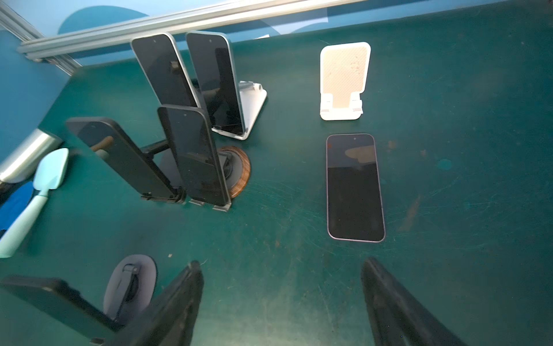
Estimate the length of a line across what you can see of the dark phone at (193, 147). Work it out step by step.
True size ≈ 14.4 cm
Edges: (179, 106), (214, 204)
Size in pixels = sqrt((214 - 179)^2 + (204 - 106)^2) = 104 px
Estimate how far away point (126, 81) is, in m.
0.507
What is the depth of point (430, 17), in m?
0.391
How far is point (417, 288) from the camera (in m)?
0.225
